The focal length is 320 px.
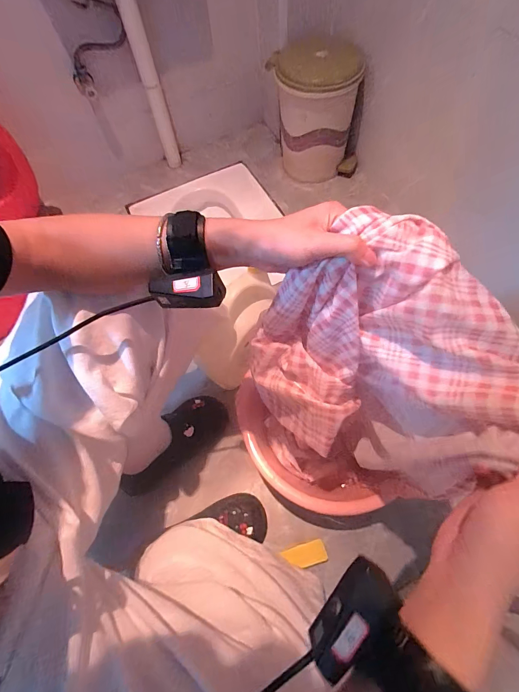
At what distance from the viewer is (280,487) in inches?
22.36

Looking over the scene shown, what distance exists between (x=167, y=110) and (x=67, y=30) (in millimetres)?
294

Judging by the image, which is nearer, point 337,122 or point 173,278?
point 173,278

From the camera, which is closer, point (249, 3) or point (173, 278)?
point (173, 278)

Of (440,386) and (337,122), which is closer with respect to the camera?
(440,386)

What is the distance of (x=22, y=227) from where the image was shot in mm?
289

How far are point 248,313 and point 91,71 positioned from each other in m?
0.839

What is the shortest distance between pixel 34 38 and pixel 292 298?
105.8 cm

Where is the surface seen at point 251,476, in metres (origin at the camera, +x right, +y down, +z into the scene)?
(-0.014, 0.296, 0.720)

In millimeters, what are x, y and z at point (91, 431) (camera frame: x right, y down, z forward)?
(-206, 106, 401)

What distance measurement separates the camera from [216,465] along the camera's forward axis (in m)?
0.732

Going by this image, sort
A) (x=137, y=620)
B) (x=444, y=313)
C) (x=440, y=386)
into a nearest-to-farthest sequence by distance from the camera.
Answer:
1. (x=444, y=313)
2. (x=440, y=386)
3. (x=137, y=620)

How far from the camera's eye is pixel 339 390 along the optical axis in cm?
39.1

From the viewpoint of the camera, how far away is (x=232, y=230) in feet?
0.958

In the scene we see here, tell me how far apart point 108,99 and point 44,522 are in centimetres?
112.2

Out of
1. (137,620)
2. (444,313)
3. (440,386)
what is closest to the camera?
(444,313)

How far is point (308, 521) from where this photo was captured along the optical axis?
0.663 m

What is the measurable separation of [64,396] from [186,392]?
0.460 meters

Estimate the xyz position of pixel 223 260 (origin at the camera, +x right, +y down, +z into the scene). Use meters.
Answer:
(-0.034, -0.085, 0.317)

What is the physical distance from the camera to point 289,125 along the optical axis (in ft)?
2.998

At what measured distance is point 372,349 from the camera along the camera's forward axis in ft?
1.076

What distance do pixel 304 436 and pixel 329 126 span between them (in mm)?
884

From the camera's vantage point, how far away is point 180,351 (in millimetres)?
533
